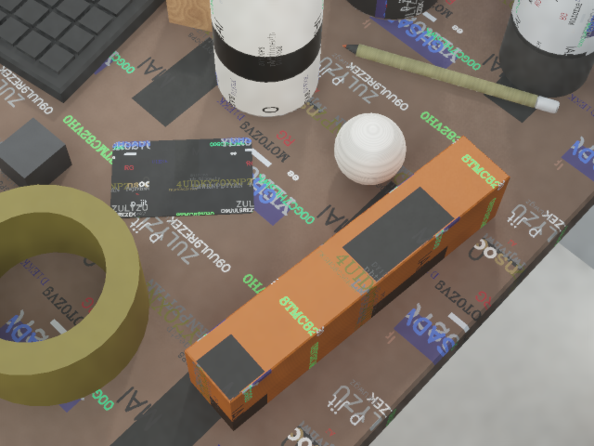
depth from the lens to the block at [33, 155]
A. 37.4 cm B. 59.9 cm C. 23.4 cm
B

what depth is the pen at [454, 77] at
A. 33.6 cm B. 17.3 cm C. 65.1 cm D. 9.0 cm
C

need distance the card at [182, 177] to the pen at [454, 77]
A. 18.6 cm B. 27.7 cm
A

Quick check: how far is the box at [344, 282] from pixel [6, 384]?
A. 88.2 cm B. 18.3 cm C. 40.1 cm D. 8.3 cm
B

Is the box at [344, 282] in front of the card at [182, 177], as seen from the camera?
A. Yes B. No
A

